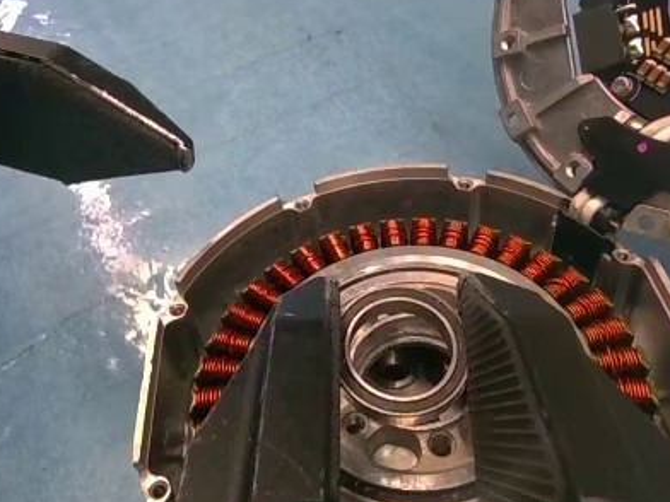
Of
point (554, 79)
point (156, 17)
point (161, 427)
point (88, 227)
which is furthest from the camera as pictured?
point (156, 17)

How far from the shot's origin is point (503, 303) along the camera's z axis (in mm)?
88

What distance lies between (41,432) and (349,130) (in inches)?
4.74

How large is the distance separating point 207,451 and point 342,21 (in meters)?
0.214

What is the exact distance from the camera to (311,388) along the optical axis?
2.86 inches

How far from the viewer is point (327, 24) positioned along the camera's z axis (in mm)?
253

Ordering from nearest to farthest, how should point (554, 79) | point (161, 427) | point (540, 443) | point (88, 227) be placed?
point (540, 443) < point (161, 427) < point (554, 79) < point (88, 227)

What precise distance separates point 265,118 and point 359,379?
13.2cm

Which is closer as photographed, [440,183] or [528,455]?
[528,455]

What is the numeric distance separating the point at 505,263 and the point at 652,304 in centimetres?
2.6

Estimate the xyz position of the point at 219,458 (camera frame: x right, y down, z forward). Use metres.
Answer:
(-0.011, 0.021, 0.067)

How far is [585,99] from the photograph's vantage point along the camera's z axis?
13.2cm

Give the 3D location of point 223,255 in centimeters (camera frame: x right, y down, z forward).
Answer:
(-2.0, 0.1, 12.2)

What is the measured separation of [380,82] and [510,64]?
0.087m

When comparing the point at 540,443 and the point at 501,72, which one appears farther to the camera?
the point at 501,72

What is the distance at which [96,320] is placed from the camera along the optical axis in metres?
0.168

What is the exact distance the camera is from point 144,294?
0.567 ft

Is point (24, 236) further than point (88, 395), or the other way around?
point (24, 236)

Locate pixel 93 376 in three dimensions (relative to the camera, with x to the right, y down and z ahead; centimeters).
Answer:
(-5.6, 2.9, 15.7)

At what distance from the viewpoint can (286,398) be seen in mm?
71

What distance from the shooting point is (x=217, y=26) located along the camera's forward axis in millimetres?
260

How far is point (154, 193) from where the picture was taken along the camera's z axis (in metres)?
0.199

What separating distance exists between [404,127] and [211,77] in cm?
7.6
